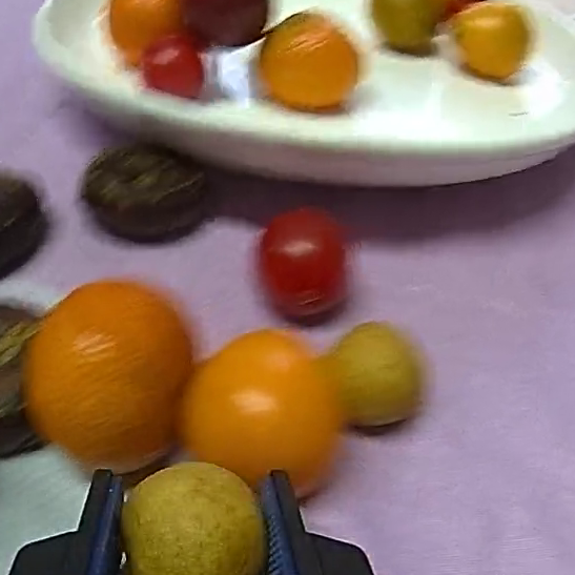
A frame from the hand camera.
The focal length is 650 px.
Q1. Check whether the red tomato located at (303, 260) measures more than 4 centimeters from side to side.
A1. no

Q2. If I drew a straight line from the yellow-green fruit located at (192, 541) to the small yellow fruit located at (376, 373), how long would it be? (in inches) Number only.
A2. 2.5

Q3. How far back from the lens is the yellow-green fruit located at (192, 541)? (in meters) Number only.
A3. 0.107

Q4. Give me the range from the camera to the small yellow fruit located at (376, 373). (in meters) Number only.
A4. 0.147

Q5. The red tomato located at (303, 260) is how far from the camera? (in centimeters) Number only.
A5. 17.2

